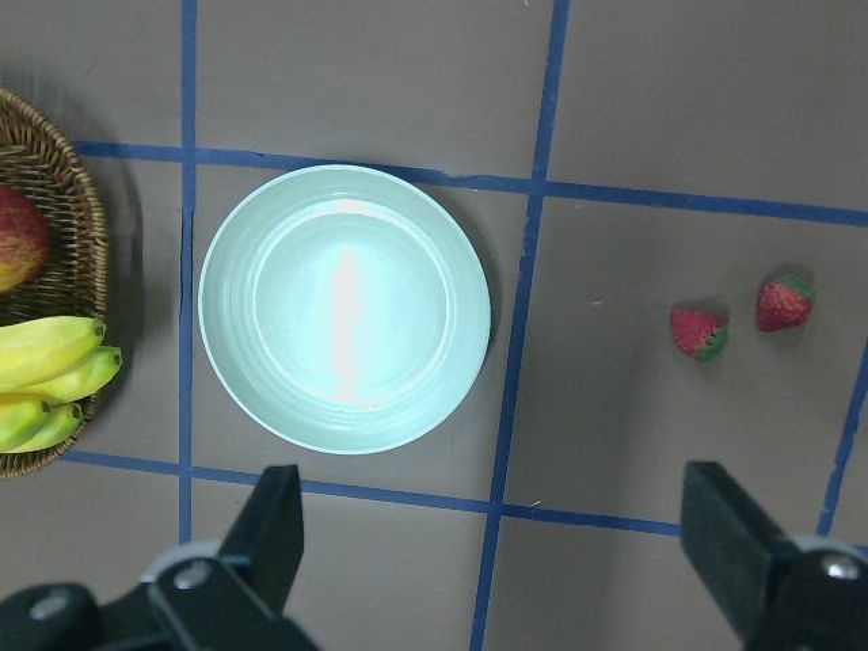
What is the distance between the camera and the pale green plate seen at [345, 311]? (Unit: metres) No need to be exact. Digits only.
0.44
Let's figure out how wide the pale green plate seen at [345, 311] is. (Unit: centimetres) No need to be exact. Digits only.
20
